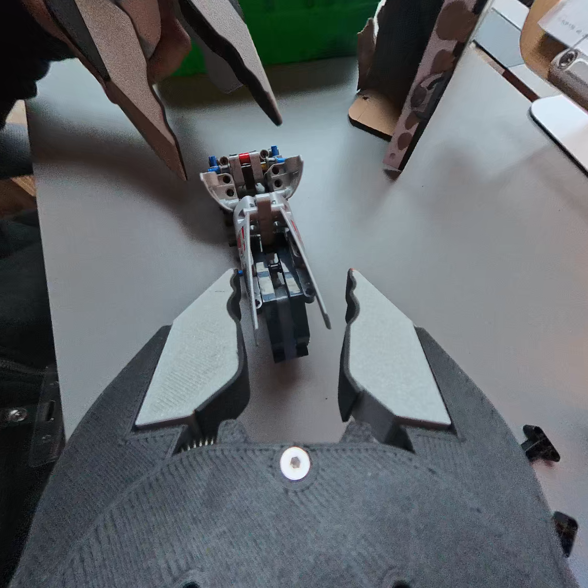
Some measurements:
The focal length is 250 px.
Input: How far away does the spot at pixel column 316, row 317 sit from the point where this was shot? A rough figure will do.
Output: ~0.20 meters
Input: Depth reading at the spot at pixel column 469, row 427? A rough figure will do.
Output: ~0.06 meters
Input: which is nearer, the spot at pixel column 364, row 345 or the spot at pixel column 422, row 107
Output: The spot at pixel column 364, row 345
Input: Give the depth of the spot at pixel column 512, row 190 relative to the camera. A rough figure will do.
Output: ~0.27 meters
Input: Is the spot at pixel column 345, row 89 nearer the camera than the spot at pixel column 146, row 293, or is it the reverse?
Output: The spot at pixel column 146, row 293
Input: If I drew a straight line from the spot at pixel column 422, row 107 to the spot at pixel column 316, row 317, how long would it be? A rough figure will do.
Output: ~0.20 meters
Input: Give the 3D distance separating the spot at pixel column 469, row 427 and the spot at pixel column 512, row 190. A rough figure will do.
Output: ~0.32 meters
